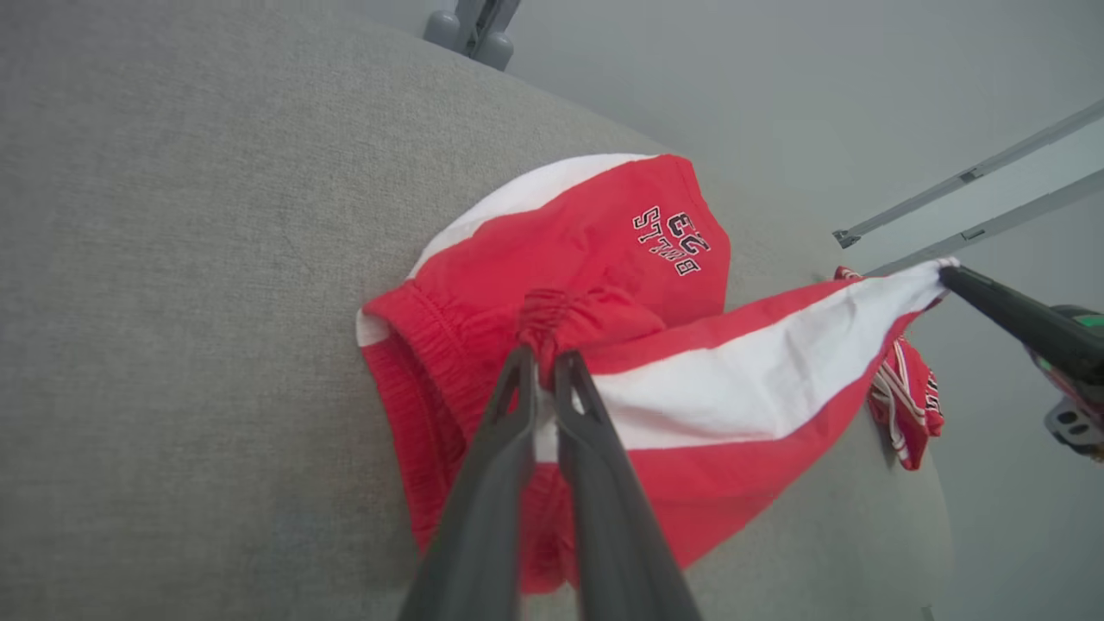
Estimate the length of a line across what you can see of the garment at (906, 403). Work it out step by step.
True size ≈ 6.9 cm
Edges: (877, 421), (937, 386)
Size in the image = √((937 - 877)² + (421 - 386)²) = 69 px
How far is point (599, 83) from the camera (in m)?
0.621
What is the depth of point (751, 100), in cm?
68.1
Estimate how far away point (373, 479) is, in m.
0.160
